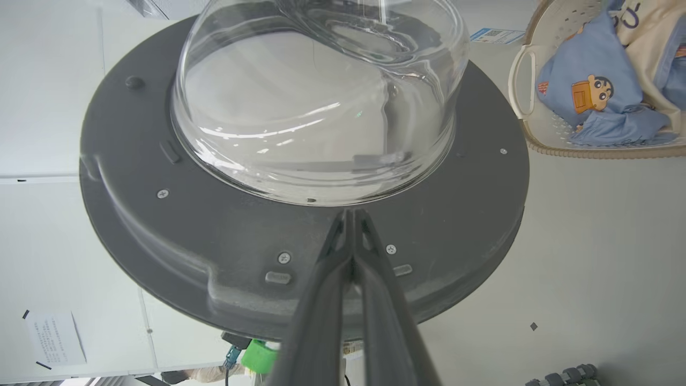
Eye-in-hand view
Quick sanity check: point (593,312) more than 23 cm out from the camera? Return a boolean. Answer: true
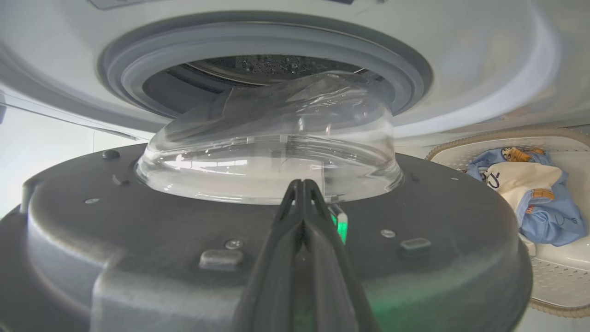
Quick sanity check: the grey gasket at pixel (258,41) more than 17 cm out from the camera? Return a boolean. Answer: false
